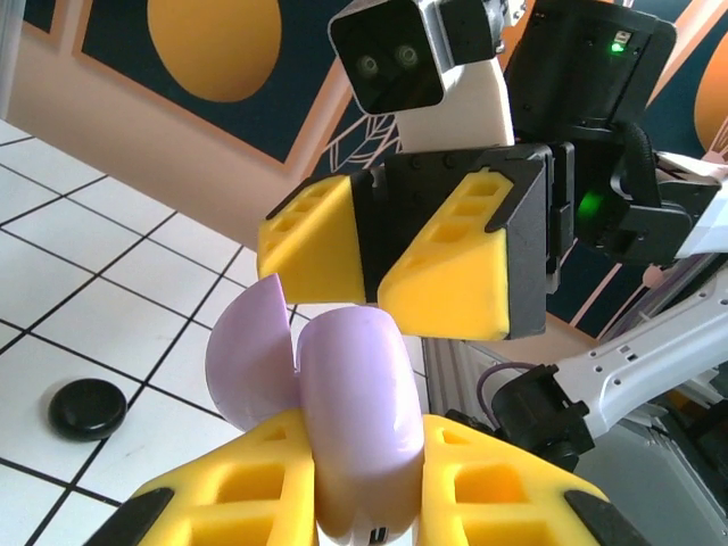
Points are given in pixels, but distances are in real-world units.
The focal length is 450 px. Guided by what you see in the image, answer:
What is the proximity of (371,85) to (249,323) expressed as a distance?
12.4 centimetres

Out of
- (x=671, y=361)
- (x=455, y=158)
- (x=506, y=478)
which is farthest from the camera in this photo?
(x=671, y=361)

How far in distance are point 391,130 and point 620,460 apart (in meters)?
0.620

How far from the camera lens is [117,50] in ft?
1.976

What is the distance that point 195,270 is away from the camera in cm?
53.6

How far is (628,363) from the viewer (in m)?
0.395

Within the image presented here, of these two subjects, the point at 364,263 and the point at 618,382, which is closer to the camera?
the point at 364,263

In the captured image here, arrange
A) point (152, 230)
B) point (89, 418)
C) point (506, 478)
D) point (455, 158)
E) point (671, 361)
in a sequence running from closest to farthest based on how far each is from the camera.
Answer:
point (506, 478) < point (455, 158) < point (89, 418) < point (671, 361) < point (152, 230)

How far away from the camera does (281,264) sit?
0.159 metres

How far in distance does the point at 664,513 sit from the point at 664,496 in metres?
0.051

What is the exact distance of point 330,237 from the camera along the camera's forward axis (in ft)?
0.591

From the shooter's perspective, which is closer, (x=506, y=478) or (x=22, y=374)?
(x=506, y=478)

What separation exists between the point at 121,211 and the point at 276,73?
10.70 inches

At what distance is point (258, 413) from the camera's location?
88 mm

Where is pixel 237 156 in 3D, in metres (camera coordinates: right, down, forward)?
(-0.182, -0.174, 0.657)

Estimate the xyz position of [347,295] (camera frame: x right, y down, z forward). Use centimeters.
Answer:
(-0.6, 0.8, 19.3)

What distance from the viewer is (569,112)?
21.2 cm

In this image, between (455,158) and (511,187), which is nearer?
(511,187)

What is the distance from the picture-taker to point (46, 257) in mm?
430

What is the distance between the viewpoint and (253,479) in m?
0.070

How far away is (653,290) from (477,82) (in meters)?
0.648

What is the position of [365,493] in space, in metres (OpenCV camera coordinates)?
(0.001, 0.032, 0.067)

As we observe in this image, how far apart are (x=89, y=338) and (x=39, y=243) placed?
0.437ft
